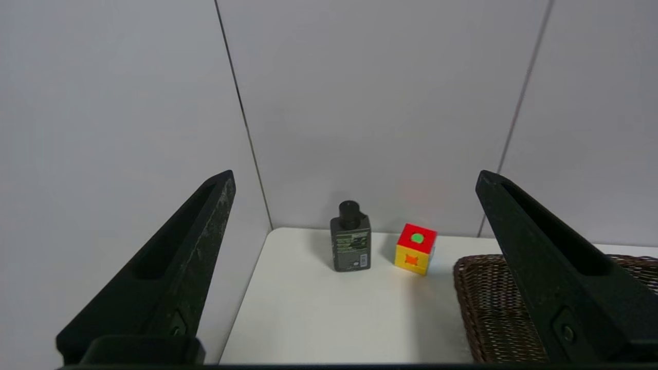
What's the z-distance of pixel (275, 156) from the camera?
1. 58 cm
2. 29 cm
3. 116 cm
1.

What's the z-distance of pixel (128, 301) from the camera?
1. 2 cm
2. 13 cm
3. 3 cm
4. 7 cm
4.

Depth ordering question: pixel (452, 310) in front of pixel (152, 293) relative to the camera?
1. Yes
2. No
2.

Estimate depth: pixel (363, 161).
1. 55 cm
2. 26 cm
1.

Compute the depth of pixel (383, 352) in camera coordinates.
1. 71 cm
2. 30 cm
3. 20 cm
4. 46 cm
4.

Compute the depth of pixel (120, 91) in camera coordinates.
1. 7 cm
2. 12 cm
3. 30 cm
4. 19 cm
3.

how far is it pixel (128, 301) to pixel (120, 91)
1. 11 cm
2. 48 cm
3. 30 cm
4. 18 cm
3.

